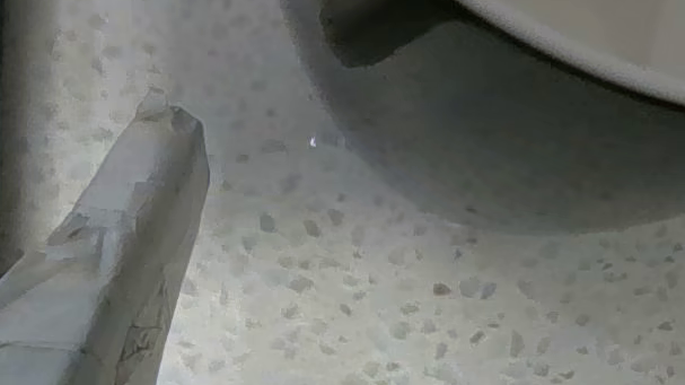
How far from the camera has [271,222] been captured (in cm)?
14.6

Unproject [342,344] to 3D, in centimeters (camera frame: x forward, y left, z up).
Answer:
(14.0, 0.0, -2.9)

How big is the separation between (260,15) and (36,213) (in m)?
0.059

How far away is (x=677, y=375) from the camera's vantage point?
14.0 centimetres

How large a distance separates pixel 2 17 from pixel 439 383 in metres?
0.114

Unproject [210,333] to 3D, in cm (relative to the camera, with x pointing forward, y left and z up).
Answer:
(14.0, 2.4, -2.6)

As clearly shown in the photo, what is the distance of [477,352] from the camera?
140 mm

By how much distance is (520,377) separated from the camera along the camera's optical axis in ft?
0.458

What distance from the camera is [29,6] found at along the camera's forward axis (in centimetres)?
15.6

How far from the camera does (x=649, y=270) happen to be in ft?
0.476

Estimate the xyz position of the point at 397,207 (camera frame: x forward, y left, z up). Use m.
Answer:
(0.147, -0.012, -0.003)

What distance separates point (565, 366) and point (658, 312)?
23 millimetres

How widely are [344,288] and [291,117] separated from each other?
0.037 meters

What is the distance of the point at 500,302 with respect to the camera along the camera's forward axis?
14.3cm

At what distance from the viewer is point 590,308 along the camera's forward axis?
143 millimetres

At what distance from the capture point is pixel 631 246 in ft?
0.479
